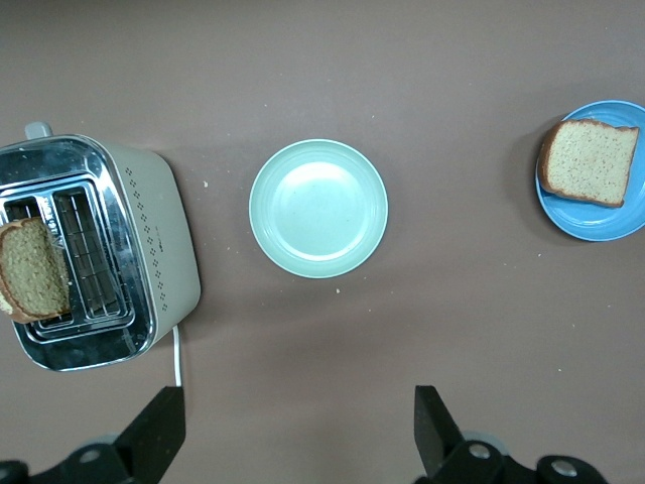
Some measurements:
Prompt: Find the distance between point [552, 133] and point [4, 207]. [cm] Return JSON.
Response: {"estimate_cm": 67}

Prompt: From this vantage point, how far off is point [172, 185], in cm? Return JSON.
Response: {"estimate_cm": 55}

Prompt: At what distance from the camera does point [153, 296] appear, in cm? Return JSON.
Response: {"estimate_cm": 43}

Prompt: Report the depth value at point [4, 207]. [cm] Return JSON.
Response: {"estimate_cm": 40}

Prompt: How far is point [42, 140] from me, looking through this camera, in cm? Return JSON.
Response: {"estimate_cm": 39}

Prompt: the depth at point [82, 203], in cm? Return JSON.
Response: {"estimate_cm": 42}

